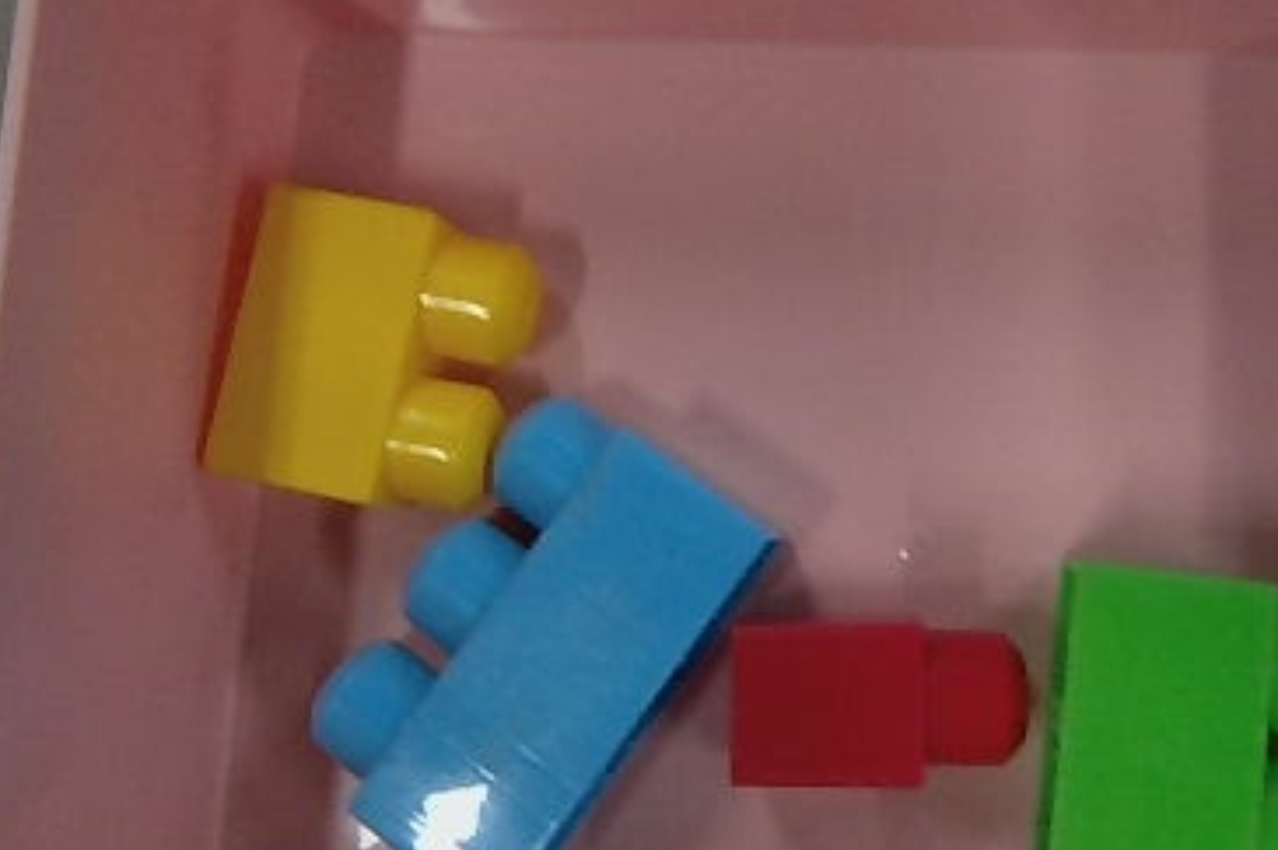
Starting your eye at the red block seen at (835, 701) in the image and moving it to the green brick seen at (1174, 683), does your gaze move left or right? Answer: right
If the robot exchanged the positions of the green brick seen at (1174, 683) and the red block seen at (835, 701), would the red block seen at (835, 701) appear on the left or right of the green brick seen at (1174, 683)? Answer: right
